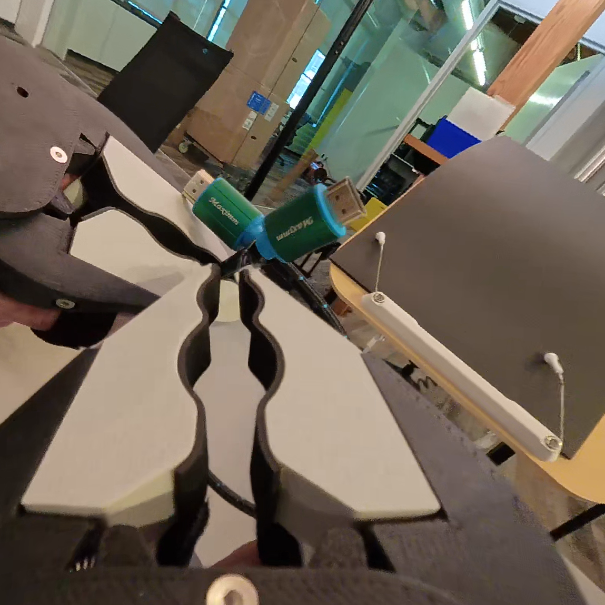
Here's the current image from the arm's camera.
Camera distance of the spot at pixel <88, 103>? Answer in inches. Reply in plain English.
From the lens, the spot at pixel <88, 103> is about 6.1 inches away.
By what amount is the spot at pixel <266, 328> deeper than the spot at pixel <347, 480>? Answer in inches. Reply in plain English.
From the camera, the spot at pixel <266, 328> is more distant than the spot at pixel <347, 480> by 1.3 inches.
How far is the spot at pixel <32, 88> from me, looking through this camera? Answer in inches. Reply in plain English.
The spot at pixel <32, 88> appears at a camera distance of 5.1 inches.
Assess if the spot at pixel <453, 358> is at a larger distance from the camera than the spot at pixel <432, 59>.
no
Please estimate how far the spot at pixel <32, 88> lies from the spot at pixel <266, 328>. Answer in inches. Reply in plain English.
The distance separating the spot at pixel <32, 88> and the spot at pixel <266, 328> is roughly 4.6 inches.
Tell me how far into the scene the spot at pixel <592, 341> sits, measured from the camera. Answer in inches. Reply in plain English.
The camera sees the spot at pixel <592, 341> at a depth of 18.7 inches.
